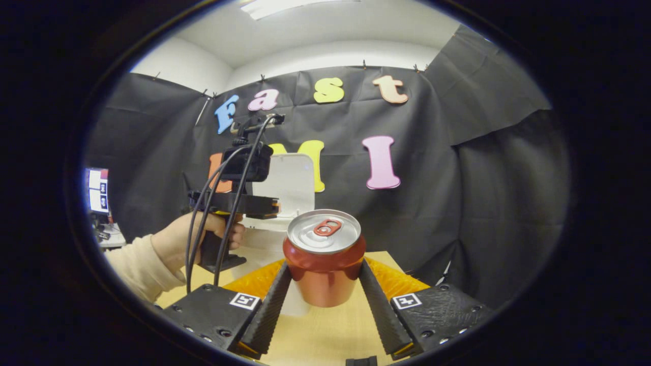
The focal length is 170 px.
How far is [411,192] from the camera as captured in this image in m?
0.73

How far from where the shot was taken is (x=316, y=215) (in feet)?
0.43

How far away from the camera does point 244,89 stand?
3.216 ft

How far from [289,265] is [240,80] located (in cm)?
175.9

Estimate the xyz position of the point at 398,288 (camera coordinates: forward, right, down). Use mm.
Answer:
(77, 45, 73)

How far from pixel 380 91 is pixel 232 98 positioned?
1.15m

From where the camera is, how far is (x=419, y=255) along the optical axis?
2.293ft

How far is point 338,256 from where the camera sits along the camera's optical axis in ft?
0.33

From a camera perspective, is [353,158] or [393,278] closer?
[393,278]

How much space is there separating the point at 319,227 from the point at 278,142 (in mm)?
881

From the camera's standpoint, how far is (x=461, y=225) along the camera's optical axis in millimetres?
619

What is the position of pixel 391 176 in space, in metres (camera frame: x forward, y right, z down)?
(0.736, 0.302, -0.063)

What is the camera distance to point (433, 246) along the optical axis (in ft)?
2.24

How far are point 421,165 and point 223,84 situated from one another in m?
1.98

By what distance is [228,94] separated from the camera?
3.280 feet

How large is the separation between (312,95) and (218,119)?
77.7 centimetres

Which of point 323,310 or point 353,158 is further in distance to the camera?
point 353,158

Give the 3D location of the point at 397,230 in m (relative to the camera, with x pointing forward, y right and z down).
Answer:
(0.740, 0.348, 0.242)

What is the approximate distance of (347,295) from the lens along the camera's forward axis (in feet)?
0.41

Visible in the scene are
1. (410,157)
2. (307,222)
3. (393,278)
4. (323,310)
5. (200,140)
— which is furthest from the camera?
(200,140)

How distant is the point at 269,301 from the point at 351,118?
941 millimetres

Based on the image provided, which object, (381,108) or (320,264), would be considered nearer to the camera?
(320,264)

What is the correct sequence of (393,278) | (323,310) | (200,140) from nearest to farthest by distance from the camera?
(393,278) < (323,310) < (200,140)
